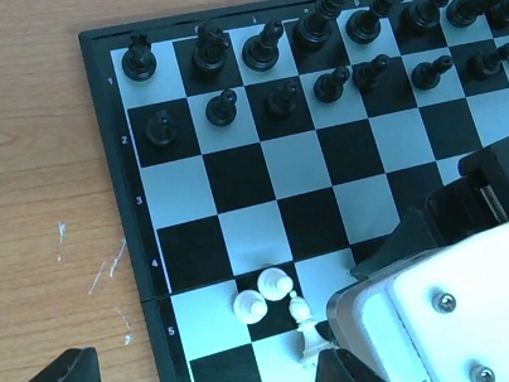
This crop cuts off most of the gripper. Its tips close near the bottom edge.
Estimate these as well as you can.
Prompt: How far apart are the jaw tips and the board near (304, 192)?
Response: About 17.3 cm.

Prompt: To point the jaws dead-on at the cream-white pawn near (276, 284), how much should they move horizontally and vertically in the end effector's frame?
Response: 3.3 cm to the right / 6.5 cm down.

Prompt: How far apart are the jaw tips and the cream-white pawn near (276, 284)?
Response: About 14.8 cm.

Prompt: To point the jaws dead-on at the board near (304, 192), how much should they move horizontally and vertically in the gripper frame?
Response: 4.9 cm to the right / 3.2 cm down.

